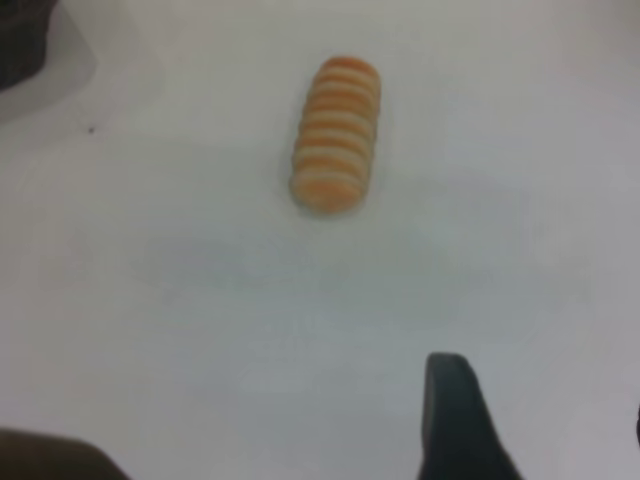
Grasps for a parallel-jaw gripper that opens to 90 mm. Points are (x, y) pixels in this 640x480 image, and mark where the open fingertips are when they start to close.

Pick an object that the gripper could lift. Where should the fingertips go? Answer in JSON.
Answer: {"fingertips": [[286, 131], [385, 149]]}

